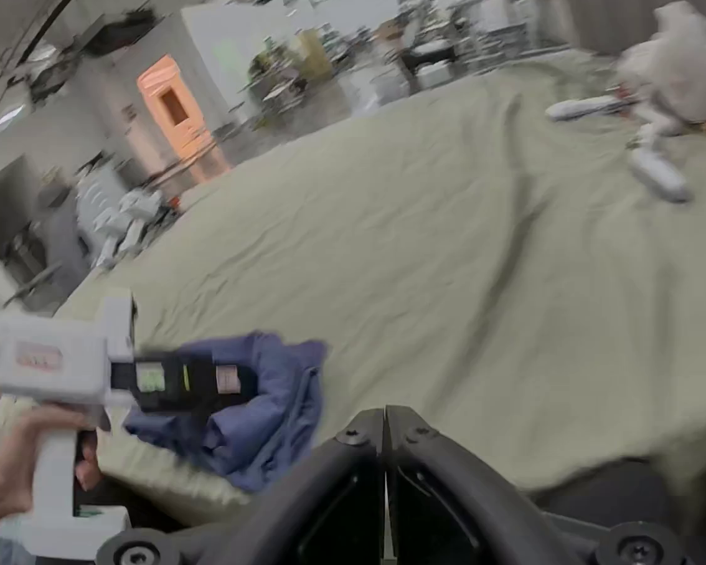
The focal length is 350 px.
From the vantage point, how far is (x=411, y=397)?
277 mm

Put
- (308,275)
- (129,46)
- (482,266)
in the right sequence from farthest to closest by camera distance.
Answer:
(129,46) > (308,275) > (482,266)

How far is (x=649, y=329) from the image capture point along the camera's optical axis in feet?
0.69

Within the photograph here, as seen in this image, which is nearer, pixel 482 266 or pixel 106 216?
pixel 482 266

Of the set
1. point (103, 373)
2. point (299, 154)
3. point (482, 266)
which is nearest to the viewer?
point (103, 373)

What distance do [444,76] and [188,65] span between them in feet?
18.81

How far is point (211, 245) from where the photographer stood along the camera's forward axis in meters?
0.73

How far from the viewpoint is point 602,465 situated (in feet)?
0.55

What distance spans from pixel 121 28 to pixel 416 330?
8.02 m

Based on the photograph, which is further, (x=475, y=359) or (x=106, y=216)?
(x=106, y=216)

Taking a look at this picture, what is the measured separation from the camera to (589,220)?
0.32m

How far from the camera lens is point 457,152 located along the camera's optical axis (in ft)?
1.87

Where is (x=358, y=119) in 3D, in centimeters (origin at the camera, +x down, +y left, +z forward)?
(-51.4, -0.9, 104.6)

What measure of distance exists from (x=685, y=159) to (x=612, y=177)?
0.12 meters

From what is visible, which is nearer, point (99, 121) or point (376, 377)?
point (376, 377)

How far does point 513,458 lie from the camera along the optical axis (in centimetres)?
20.3

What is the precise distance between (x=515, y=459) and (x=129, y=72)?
8.78 m

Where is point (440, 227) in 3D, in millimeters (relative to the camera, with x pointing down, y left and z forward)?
(-68, -109, 429)

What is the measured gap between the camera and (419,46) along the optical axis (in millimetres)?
3449

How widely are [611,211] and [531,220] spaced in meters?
0.09

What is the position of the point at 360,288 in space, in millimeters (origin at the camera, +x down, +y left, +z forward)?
(7, -9, 410)

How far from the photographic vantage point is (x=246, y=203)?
33.43 inches

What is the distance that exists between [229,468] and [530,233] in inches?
14.93
